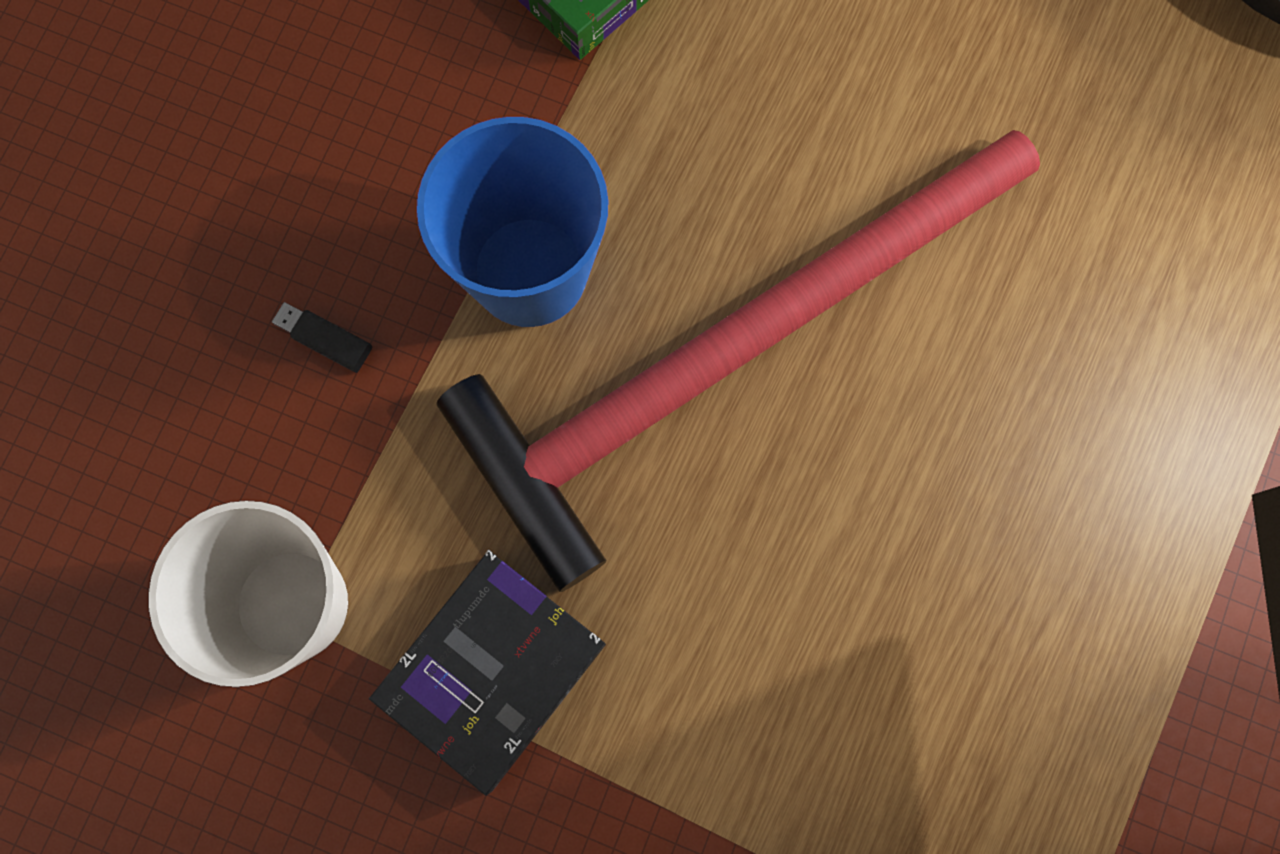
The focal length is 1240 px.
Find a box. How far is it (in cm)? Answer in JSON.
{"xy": [487, 673], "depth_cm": 56.6}
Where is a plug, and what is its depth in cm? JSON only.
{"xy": [323, 337], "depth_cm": 61.7}
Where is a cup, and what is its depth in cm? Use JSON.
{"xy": [515, 217], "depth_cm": 63.2}
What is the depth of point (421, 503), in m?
0.61
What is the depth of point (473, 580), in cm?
57.5
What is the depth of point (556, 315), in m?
0.61
